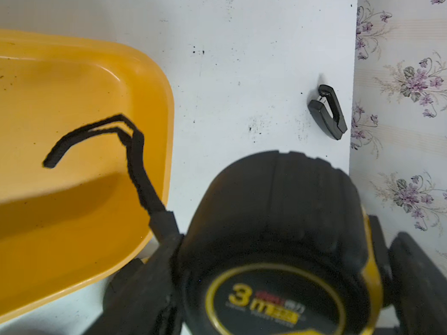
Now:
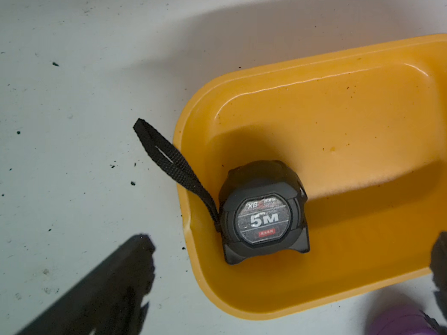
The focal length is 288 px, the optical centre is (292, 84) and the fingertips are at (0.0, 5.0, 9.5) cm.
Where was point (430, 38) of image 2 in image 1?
[108, 46]
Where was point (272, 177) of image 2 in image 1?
out of view
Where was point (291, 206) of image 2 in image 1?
out of view
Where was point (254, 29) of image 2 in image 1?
out of view
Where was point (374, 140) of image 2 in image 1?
[32, 146]
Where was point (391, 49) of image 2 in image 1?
[61, 45]
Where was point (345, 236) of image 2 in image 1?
out of view
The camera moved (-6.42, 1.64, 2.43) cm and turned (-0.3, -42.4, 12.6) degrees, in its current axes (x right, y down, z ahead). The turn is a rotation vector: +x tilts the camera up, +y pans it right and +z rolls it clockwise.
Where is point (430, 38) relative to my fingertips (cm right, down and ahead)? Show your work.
Match in image 1: (108, 46)
Lens distortion: small
Corrected for the turn = (108, 46) rotated by (0.3, 42.4, -12.6) degrees = (337, 63)
Disparity in x = 337 - 430 = -93 px
Pixels from centre = 337 - 292 = 45 px
Depth = (focal length * move right - pixels from centre * move ahead) / disparity = (288 * (-6.42) - 45 * 2.43) / (-93) = (-1848.96 - 109.35) / (-93) = -1958.31 / (-93) = 21.1 cm
Right of the camera: about 10.1 cm
Down from the camera: about -3.1 cm
Offset = (right, down, depth) - fingertips = (10.1, -3.1, 21.1) - (0.0, 5.0, 9.5) = (10.1, -8.1, 11.6) cm
Between the fingers? no
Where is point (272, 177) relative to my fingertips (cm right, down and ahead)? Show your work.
Match in image 1: out of view, so can't triangulate
Estimated depth: about 22.2 cm
Right of the camera: about -1.6 cm
Down from the camera: about 6.7 cm
Offset = (right, down, depth) - fingertips = (-1.6, 6.7, 22.2) - (0.0, 5.0, 9.5) = (-1.6, 1.7, 12.7) cm
Between the fingers? no
